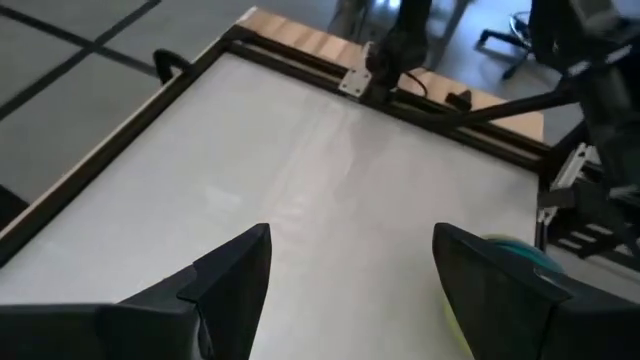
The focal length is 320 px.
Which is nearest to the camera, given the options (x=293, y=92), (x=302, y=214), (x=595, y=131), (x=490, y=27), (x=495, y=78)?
(x=595, y=131)

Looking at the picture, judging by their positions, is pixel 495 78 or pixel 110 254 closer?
pixel 110 254

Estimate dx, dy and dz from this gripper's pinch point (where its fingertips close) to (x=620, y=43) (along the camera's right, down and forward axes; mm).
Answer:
(273, -152, 196)

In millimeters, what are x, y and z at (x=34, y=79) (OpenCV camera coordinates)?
(-1648, -590, 1831)

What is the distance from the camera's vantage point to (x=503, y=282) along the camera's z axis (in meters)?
0.070

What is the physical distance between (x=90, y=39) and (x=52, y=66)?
313 millimetres

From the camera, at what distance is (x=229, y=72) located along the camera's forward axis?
0.737 metres

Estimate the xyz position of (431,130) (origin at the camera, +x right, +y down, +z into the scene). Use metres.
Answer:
(0.230, -0.111, 0.686)

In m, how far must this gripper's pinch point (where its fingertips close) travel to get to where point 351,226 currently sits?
0.447

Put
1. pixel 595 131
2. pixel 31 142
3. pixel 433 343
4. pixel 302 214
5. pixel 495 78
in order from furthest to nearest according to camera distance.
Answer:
pixel 495 78
pixel 31 142
pixel 302 214
pixel 433 343
pixel 595 131

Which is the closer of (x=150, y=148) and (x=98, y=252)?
(x=98, y=252)

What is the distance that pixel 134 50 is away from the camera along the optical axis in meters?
2.076

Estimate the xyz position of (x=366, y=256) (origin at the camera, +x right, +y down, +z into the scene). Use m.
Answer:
(0.070, 0.119, 0.524)

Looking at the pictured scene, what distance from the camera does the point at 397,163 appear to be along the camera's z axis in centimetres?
63.8

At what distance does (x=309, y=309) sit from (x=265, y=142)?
0.323 metres

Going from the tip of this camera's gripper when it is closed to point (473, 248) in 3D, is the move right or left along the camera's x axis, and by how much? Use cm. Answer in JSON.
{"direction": "right", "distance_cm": 2.9}

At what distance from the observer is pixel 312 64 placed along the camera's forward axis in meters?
0.762

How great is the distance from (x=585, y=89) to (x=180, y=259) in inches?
21.83

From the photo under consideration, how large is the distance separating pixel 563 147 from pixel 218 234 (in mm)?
630

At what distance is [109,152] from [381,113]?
536 millimetres

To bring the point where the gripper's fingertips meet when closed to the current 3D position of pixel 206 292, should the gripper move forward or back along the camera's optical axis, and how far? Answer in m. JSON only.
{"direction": "back", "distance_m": 0.047}

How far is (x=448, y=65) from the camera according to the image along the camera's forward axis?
7.170 ft

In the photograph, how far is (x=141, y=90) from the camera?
6.203 ft

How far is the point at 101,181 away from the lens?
1.793 ft

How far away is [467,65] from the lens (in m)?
2.207

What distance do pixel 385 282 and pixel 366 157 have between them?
0.246 metres

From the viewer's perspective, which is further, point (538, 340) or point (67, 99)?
point (67, 99)
